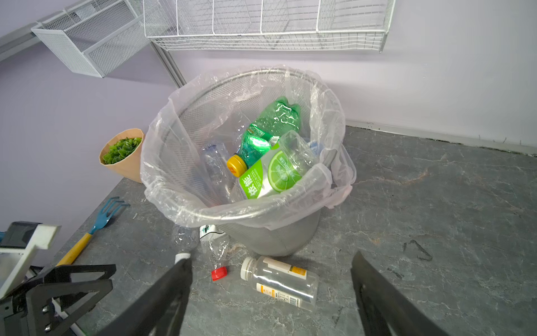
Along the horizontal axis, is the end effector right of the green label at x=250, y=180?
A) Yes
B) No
A
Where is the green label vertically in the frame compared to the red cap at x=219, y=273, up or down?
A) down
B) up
B
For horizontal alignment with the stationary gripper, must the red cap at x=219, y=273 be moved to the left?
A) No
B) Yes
A
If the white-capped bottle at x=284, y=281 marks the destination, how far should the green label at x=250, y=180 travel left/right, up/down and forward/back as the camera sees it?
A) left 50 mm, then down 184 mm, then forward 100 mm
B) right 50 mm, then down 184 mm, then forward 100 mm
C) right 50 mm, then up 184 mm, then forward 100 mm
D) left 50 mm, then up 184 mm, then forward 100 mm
B
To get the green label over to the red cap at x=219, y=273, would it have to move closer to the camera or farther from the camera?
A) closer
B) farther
B
